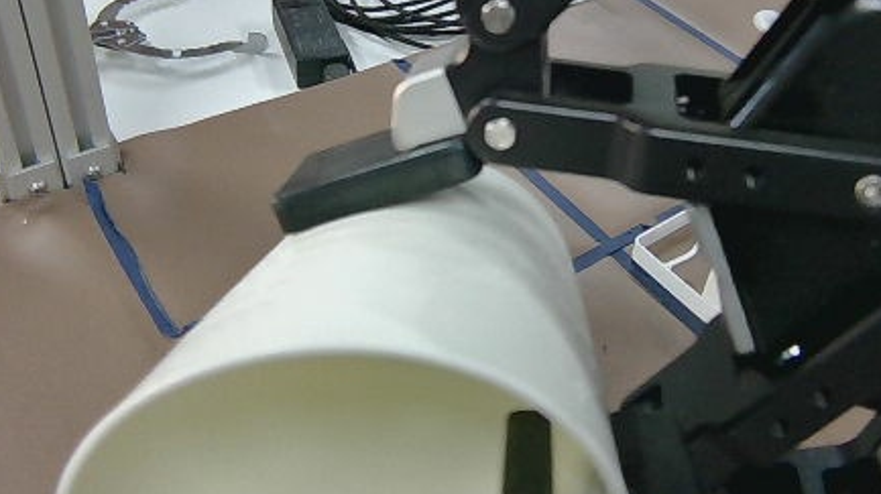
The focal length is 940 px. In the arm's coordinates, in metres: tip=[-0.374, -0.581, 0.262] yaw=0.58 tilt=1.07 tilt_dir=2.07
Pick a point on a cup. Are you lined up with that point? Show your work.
Cup: at (328, 411)
Spot straight below the gripper: below the image
Error right in the image: about -0.049 m
Error up in the image: about 0.016 m
Image right, in the arm's axes = (cos(yaw), sin(yaw)) = (cos(0.58), sin(0.58)) = (0.836, 0.548)
Image up, in the arm's axes = (-sin(yaw), cos(yaw)) = (-0.548, 0.836)
Move = error right * image right + error up * image up = -0.049 * (0.836, 0.548) + 0.016 * (-0.548, 0.836) = (-0.050, -0.013) m
Target = tip + move = (-0.374, -0.581) + (-0.050, -0.013) = (-0.424, -0.594) m
Distance to move = sqrt((-0.050)^2 + (-0.013)^2) = 0.052 m
Lined up (within 0.02 m)? 0.052 >= 0.02, so no
